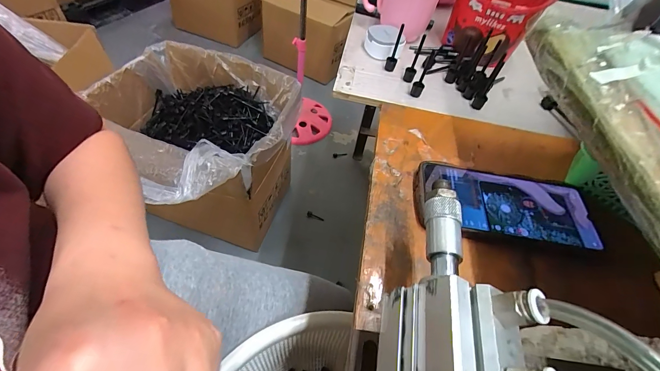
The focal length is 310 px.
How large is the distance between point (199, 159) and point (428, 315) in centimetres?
54.0

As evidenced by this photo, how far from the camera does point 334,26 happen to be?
136.1 cm

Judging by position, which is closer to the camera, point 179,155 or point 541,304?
point 541,304

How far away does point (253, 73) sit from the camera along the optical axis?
86.2 cm

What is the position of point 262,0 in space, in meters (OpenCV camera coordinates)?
(-0.327, -0.880, 1.440)

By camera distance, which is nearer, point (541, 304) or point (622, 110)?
point (541, 304)

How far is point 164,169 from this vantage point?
23.38 inches

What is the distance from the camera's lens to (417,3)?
1.465 feet

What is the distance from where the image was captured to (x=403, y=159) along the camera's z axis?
333 mm

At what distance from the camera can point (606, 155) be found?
0.597ft

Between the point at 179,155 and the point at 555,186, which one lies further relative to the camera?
the point at 179,155

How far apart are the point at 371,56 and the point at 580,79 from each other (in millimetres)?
290

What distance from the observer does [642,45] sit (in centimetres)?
21.1

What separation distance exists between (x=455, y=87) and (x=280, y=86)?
1.777ft

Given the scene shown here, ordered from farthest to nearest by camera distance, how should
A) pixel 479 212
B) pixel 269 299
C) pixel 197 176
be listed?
pixel 197 176, pixel 269 299, pixel 479 212

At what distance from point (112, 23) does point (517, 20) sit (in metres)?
2.226

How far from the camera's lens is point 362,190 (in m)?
1.169

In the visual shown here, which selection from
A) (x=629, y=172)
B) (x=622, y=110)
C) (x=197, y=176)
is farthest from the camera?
(x=197, y=176)

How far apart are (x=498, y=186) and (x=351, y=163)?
96.7 centimetres

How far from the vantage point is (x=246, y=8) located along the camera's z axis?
5.133ft

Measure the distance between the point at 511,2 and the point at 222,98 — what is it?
0.694 metres

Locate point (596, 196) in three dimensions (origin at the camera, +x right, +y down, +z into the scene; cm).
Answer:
(26.6, 1.1, 31.7)

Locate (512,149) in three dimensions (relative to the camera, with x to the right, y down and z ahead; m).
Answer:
(0.208, -0.042, 0.358)
